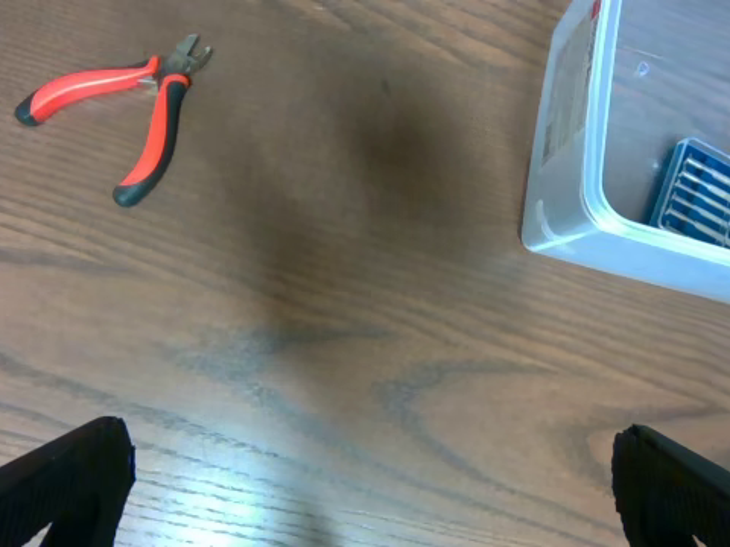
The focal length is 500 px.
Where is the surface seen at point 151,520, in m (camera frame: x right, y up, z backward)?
(-0.109, -0.126, -0.252)

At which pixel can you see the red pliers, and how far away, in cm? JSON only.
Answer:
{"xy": [157, 134], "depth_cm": 27.9}

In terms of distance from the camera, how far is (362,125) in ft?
0.99

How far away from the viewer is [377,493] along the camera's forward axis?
0.27 meters

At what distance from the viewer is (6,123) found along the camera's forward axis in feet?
0.91

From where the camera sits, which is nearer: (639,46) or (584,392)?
(584,392)

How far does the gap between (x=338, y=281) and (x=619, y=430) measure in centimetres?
19.0

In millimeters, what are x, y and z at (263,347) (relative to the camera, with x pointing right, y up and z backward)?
(-55, -41, -273)

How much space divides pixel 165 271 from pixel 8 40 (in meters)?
0.16

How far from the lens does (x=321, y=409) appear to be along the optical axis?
0.890 ft

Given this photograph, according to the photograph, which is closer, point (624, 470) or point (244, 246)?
point (624, 470)

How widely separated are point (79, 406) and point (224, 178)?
0.14 metres

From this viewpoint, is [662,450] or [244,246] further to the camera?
[244,246]

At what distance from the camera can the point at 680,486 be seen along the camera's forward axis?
74 millimetres

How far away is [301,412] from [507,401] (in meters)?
0.12

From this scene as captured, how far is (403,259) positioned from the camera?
29.1cm

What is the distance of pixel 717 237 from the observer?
309 millimetres

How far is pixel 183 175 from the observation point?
0.28 metres
